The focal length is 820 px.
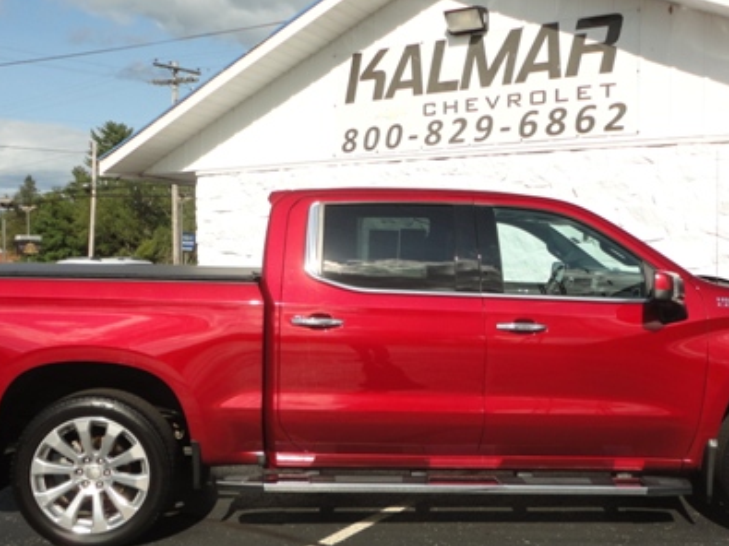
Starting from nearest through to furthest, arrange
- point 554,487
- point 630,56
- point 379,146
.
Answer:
point 554,487 < point 630,56 < point 379,146

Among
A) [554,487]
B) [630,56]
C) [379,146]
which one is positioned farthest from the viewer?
[379,146]

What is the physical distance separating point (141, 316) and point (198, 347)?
35 centimetres

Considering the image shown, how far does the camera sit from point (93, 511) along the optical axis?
4.42m

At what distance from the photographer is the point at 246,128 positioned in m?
12.5

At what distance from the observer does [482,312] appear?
4352 mm

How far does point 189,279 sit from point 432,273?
132 centimetres

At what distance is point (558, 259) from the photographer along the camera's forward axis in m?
4.70

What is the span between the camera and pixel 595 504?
5.21 metres

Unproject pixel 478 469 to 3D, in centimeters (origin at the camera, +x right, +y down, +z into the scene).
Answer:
(62, 106, 438)

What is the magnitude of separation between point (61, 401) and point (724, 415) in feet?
11.8

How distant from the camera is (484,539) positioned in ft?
15.0

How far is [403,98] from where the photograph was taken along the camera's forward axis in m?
11.3

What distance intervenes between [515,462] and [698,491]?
1140mm

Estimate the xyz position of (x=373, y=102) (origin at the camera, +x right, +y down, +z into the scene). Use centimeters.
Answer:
(14, -238, 1149)

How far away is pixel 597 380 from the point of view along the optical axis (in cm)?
432

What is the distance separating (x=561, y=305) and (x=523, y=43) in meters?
6.76

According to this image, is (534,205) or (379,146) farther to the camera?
(379,146)

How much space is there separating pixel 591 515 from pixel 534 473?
848 mm

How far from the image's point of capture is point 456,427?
4327 millimetres

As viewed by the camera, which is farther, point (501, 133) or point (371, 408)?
point (501, 133)

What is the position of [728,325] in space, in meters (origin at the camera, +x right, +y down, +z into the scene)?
(1.99, 0.29, 4.39)
